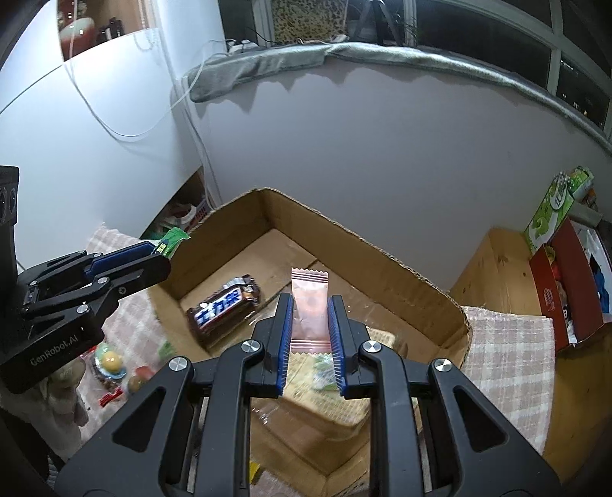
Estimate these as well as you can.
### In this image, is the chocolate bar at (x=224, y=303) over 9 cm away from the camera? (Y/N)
Y.

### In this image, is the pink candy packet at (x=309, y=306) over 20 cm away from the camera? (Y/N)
N.

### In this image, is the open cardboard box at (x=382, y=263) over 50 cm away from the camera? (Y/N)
N.

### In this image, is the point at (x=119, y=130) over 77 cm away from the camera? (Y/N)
N.

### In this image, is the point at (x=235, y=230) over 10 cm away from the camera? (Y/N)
Y.

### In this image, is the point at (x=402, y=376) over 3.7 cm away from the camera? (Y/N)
Y.

